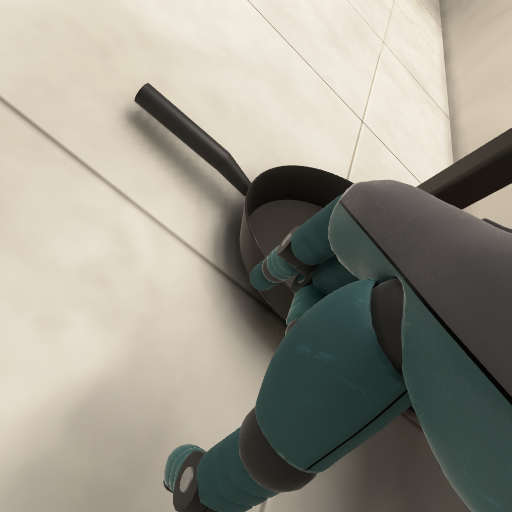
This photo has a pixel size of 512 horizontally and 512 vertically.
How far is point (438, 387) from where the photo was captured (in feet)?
0.21

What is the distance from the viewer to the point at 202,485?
4.33 inches

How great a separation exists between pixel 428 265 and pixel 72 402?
0.789ft

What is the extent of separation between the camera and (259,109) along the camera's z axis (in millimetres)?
529

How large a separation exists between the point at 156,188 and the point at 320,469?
30.8 centimetres

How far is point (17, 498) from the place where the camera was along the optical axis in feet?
0.69

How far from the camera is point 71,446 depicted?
234 millimetres

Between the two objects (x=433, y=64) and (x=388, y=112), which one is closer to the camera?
(x=388, y=112)

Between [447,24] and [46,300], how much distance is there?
6.989ft

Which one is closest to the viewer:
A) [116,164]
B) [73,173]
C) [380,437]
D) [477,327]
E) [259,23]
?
[477,327]

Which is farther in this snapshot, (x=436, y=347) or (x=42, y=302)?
(x=42, y=302)

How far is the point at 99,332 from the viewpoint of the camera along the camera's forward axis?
0.27 metres

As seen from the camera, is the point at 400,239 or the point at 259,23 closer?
the point at 400,239

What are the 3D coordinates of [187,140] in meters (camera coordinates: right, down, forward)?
(-0.065, -0.109, 0.372)

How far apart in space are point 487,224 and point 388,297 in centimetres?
2.8

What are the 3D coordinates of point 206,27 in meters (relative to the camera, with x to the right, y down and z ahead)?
(-0.067, -0.311, 0.537)

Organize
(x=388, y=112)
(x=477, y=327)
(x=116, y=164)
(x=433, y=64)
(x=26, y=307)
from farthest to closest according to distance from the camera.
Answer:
(x=433, y=64)
(x=388, y=112)
(x=116, y=164)
(x=26, y=307)
(x=477, y=327)

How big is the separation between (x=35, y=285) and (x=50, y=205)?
0.212ft

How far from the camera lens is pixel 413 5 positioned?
1629 millimetres

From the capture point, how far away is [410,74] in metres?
1.11

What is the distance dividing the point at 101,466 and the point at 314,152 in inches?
18.42

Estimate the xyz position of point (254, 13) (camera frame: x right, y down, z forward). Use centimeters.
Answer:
(-0.2, -40.0, 65.0)

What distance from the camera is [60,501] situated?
0.22 m
